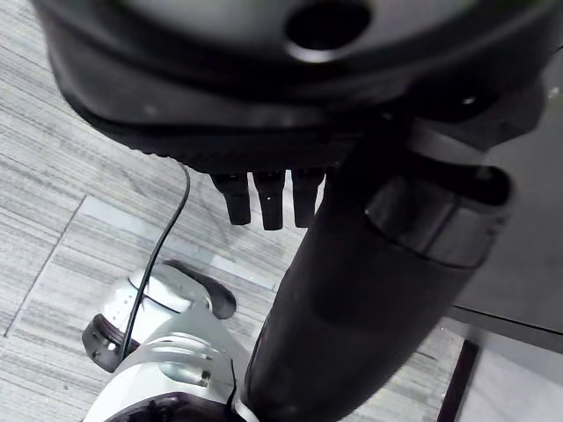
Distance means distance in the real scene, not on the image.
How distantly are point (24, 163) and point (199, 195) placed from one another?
335 millimetres

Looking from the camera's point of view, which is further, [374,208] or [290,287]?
[290,287]

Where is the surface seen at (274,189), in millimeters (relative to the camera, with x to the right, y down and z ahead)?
(-11, -19, 146)

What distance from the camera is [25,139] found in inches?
20.63

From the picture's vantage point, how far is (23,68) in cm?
52.5

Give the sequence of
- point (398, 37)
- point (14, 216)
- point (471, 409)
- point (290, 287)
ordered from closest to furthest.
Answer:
point (398, 37) < point (290, 287) < point (14, 216) < point (471, 409)

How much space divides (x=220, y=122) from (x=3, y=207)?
71.0cm

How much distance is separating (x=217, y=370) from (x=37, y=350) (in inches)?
22.09

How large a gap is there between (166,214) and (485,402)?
90.3 cm

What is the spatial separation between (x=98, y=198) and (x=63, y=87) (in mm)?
618

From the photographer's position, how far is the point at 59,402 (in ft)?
1.736

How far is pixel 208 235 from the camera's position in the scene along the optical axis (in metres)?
0.603

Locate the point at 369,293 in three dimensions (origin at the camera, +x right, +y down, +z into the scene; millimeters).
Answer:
(13, 12, 47)

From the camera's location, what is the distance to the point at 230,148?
0.071m

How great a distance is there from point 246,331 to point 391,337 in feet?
2.047

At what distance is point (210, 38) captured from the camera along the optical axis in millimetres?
44

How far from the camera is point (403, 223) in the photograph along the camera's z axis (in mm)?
40

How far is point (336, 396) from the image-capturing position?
0.067 m

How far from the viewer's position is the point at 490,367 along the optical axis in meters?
0.702

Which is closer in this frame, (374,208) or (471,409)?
(374,208)

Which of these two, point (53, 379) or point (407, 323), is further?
point (53, 379)

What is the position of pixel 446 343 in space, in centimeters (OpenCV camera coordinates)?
(42.4, 33.5, 74.7)

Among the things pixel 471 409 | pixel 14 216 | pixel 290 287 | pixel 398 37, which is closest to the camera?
pixel 398 37
